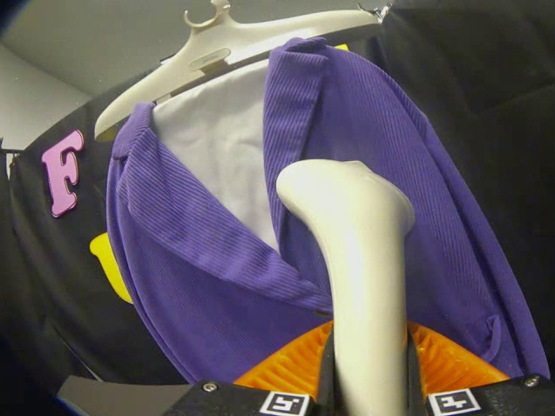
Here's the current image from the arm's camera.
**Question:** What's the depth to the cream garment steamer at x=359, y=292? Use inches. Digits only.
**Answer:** 4.2

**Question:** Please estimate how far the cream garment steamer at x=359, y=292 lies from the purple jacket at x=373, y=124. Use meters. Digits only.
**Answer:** 0.158

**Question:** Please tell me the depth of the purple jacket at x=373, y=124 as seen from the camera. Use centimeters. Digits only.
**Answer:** 20.6

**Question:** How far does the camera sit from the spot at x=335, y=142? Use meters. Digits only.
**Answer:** 0.217

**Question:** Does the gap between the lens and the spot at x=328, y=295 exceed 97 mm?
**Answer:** yes

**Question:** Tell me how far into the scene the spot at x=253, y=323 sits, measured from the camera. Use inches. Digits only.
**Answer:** 9.1

